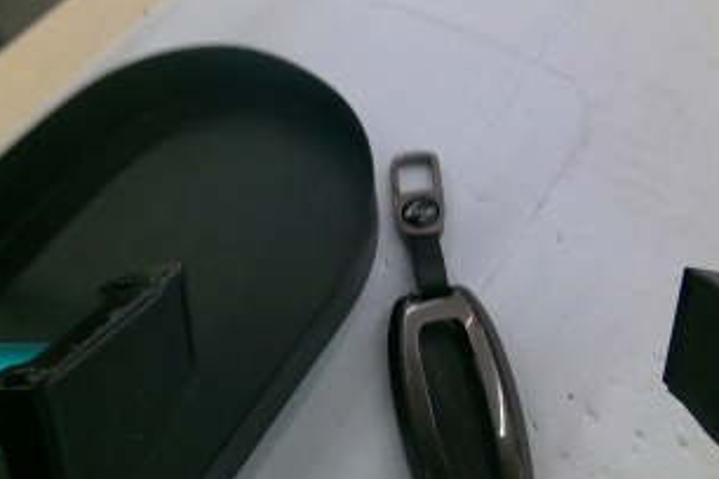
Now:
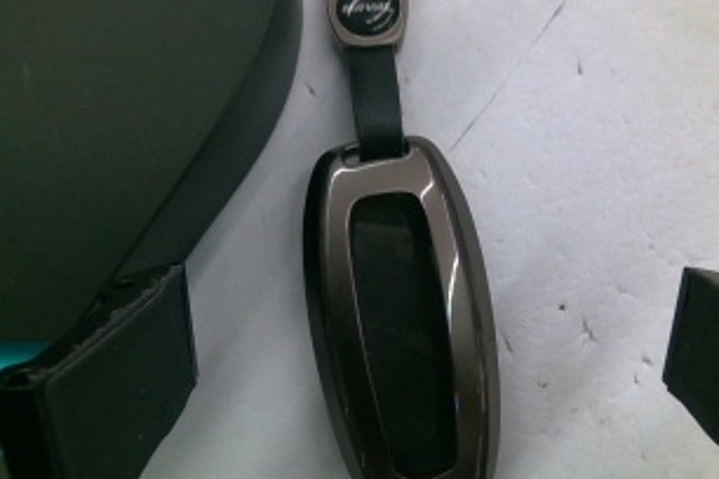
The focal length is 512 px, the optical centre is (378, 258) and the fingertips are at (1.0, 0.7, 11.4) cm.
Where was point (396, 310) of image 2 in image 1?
[453, 398]
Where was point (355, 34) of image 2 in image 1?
[413, 227]
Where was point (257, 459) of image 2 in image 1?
out of view
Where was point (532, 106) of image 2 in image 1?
[531, 264]
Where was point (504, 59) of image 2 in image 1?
[509, 236]
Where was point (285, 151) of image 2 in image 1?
[371, 300]
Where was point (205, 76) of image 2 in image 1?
[320, 257]
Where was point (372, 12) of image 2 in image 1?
[423, 214]
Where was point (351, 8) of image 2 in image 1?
[409, 212]
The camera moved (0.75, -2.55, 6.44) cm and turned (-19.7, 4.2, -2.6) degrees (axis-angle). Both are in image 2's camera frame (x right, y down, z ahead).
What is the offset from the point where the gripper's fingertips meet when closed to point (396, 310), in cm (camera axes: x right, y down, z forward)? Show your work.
In image 1: (453, 398)
Lens distortion: small
With the camera's turn undone = (453, 398) rotated by (19.7, -4.2, 2.6) degrees = (411, 220)
Shift in y = 220 - 310 = -90 px
Pixels from centre = 220 - 258 = -38 px
Depth = (focal length * move down - pixels from centre * move ahead) / shift = (512 * (-2.55) - (-38) * 6.44) / (-90) = (-1305.6 - (-244.72)) / (-90) = -1060.88 / (-90) = 11.8 cm
Right of the camera = (x - centre x) * depth / focal length = (396 - 378) * 11.8 / 512 = 0.4 cm
Down from the camera = (y - centre y) * depth / focal length = (310 - 258) * 11.8 / 512 = 1.2 cm
From the fingertips = (right, down, depth) - fingertips = (0.4, 1.2, 11.8) - (1.0, 0.7, 11.4) = (-0.6, 0.5, 0.4) cm
Between the fingers? yes
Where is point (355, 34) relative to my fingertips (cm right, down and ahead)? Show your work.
In image 1: (413, 227)
Lens distortion: small
With the camera's turn undone = (413, 227) rotated by (19.7, -4.2, 2.6) degrees = (382, 40)
Shift in x = 382 - 355 = 27 px
Pixels from centre = 382 - 378 = 4 px
Depth = (focal length * move right - pixels from centre * move ahead) / shift = (512 * 0.75 - 4 * 6.44) / 27 = (384 - 25.76) / 27 = 358.24 / 27 = 13.3 cm
Right of the camera = (x - centre x) * depth / focal length = (355 - 378) * 13.3 / 512 = -0.6 cm
Down from the camera = (y - centre y) * depth / focal length = (34 - 258) * 13.3 / 512 = -5.8 cm
From the fingertips = (right, down, depth) - fingertips = (-0.6, -5.8, 13.3) - (1.0, 0.7, 11.4) = (-1.6, -6.5, 1.9) cm
Between the fingers? no
